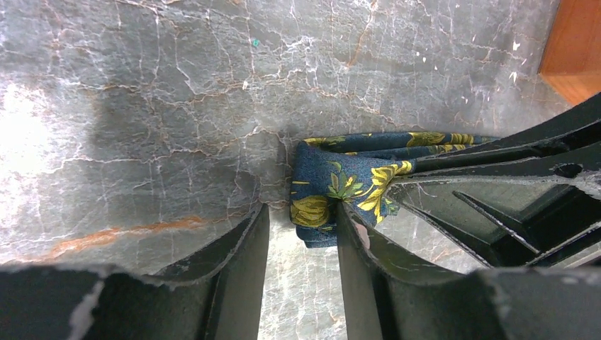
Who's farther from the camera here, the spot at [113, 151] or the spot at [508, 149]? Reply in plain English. The spot at [508, 149], I'd say.
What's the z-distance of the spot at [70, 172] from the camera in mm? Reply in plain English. Around 106 millimeters.
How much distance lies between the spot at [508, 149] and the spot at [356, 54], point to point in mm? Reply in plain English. Close to 92 millimeters.
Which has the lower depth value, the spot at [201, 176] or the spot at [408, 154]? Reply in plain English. Going with the spot at [201, 176].
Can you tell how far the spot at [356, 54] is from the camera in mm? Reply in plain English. Close to 163 millimeters.
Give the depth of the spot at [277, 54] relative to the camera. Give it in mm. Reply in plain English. 139 millimeters or so.
